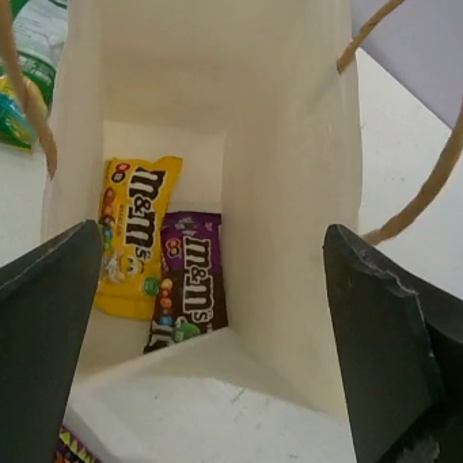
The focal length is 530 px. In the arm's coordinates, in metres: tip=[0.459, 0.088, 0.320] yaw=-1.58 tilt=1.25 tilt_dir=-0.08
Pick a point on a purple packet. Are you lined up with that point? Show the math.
Purple packet: pixel (189, 302)
Going straight down, the gripper lands at: (144, 322)
Offset right in the picture ~ 0.032 m
Offset up in the picture ~ 0.014 m
Picture right, in the arm's axes = (cos(yaw), sin(yaw)) = (cos(-1.58), sin(-1.58)) = (-0.009, -1.000)
Picture up, in the arm's axes = (-sin(yaw), cos(yaw)) = (1.000, -0.009)
Move = offset right * picture right + offset up * picture up = 0.032 * (-0.009, -1.000) + 0.014 * (1.000, -0.009) = (0.014, -0.032) m
Target = tip + move = (0.459, 0.088) + (0.014, -0.032) = (0.473, 0.056) m
Distance to move = sqrt(0.014**2 + (-0.032)**2) = 0.035 m
Lined up (within 0.02 m)? 0.035 >= 0.02, so no
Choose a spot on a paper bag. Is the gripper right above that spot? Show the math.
Paper bag: pixel (211, 19)
Going straight down, the gripper lands at: (144, 322)
Offset right in the picture ~ 0.015 m
Offset up in the picture ~ 0.146 m
Picture right, in the arm's axes = (cos(yaw), sin(yaw)) = (cos(-1.58), sin(-1.58)) = (-0.009, -1.000)
Picture up, in the arm's axes = (-sin(yaw), cos(yaw)) = (1.000, -0.009)
Move = offset right * picture right + offset up * picture up = 0.015 * (-0.009, -1.000) + 0.146 * (1.000, -0.009) = (0.146, -0.016) m
Target = tip + move = (0.459, 0.088) + (0.146, -0.016) = (0.605, 0.072) m
Distance to move = sqrt(0.146**2 + (-0.016)**2) = 0.147 m
Lined up (within 0.02 m)? 0.147 >= 0.02, so no
